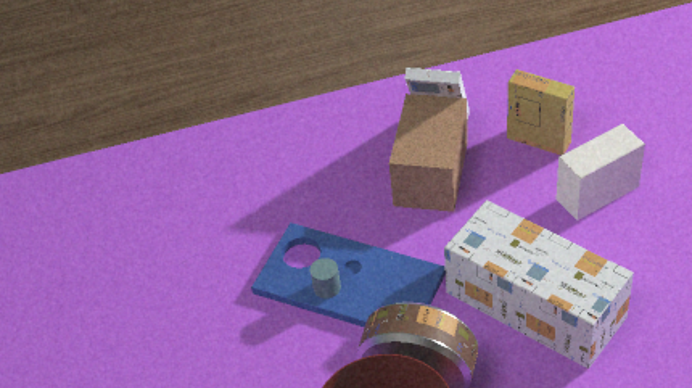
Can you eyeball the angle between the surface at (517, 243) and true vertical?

around 90 degrees

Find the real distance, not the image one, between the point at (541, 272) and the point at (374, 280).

around 14.4cm

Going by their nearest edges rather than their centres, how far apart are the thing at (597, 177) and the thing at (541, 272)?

around 6.4cm

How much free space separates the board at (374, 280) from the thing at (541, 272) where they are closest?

around 0.8cm

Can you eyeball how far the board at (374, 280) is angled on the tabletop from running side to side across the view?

around 24 degrees

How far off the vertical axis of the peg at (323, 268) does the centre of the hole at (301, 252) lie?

around 4.4cm

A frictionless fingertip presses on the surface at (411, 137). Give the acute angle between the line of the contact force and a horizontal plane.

around 90 degrees

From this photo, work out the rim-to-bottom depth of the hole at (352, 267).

around 0.4cm

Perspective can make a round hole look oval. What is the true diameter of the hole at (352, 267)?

around 1.5cm

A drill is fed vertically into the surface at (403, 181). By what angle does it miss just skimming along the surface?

around 0 degrees

